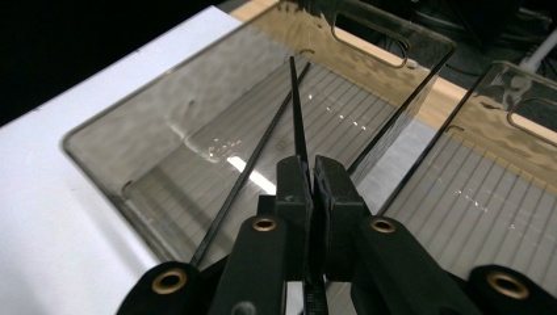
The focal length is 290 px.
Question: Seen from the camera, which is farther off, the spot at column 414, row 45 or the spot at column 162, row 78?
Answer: spot at column 414, row 45

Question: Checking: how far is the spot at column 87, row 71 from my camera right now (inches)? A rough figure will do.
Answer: 13

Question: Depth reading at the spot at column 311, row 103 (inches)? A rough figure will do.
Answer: 12

